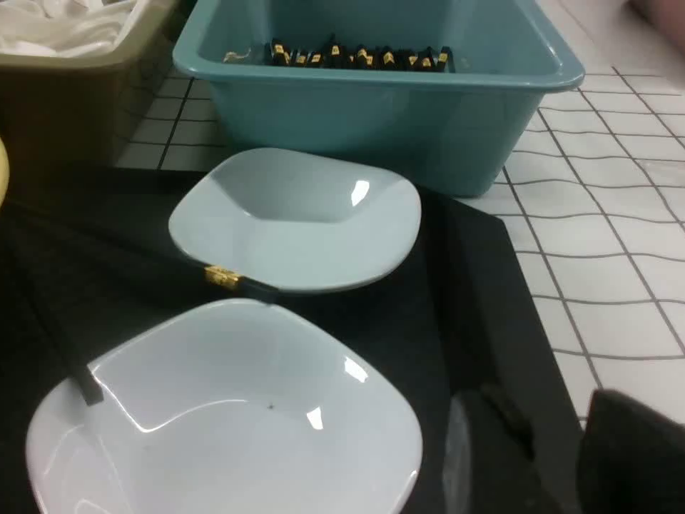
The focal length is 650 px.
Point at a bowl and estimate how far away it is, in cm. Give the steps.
Pixel: (250, 422)
Opposite edges: (39, 406), (409, 406)
Span in the image = 409 − 39 = 370 px
True span ≈ 14.0 cm
Distance from the camera = focal length × true span / span in the image = 650 × 14.0 / 370 = 24.6 cm
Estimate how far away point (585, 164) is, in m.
0.459
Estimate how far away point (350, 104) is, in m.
0.366
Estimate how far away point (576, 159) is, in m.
0.464
